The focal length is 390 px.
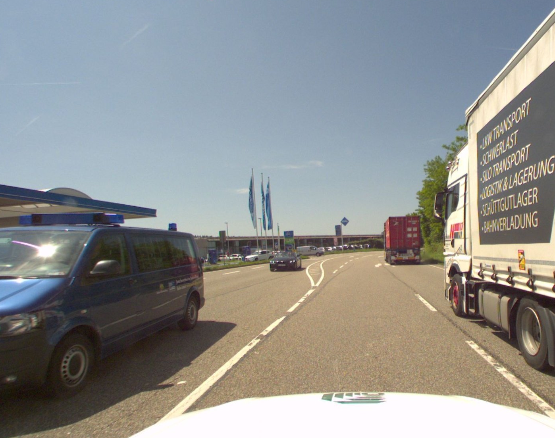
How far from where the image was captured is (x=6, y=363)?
4565 millimetres

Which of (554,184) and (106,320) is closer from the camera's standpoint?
(554,184)

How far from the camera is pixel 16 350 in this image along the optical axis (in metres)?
4.57

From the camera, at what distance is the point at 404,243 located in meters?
28.8

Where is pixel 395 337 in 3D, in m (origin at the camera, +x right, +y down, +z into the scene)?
(2.02, 1.98, 6.20)

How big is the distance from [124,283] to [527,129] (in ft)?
18.0

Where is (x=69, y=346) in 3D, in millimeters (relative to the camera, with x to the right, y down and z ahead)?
(-2235, 1403, 4674)

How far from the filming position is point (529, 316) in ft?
13.8

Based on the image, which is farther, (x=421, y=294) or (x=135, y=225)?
(x=421, y=294)

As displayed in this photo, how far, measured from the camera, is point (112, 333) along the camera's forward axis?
5331 millimetres

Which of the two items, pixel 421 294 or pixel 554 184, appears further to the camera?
pixel 421 294

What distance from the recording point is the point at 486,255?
5.54 m

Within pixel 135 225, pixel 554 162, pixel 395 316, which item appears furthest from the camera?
pixel 395 316

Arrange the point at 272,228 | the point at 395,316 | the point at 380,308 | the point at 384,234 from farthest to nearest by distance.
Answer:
the point at 272,228 → the point at 384,234 → the point at 380,308 → the point at 395,316

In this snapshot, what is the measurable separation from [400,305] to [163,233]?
235 inches

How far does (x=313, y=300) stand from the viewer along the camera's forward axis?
11.3m

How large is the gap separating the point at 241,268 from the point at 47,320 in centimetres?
2757

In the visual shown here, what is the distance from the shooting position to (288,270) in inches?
1082

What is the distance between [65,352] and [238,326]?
3.46m

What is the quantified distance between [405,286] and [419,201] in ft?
147

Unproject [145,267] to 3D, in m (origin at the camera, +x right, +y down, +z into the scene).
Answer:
(-1.76, 0.67, 5.72)

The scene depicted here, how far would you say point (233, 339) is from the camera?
664cm

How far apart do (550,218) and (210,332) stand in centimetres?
589
